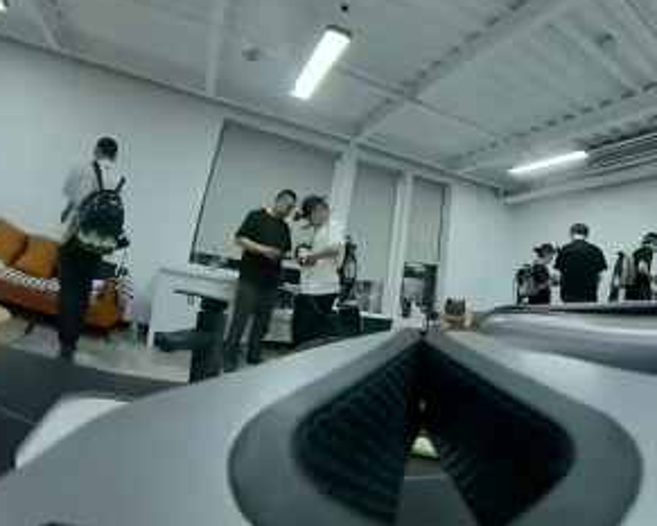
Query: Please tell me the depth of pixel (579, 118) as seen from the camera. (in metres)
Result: Roughly 2.752 m.
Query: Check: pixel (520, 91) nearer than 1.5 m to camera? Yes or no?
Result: No
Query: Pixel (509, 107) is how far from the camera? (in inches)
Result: It's 116.1 in away.
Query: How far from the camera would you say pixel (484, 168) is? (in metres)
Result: Depth: 4.352 m.
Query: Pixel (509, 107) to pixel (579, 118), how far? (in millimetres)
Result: About 817 mm.
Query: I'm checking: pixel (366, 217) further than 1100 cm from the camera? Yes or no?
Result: No
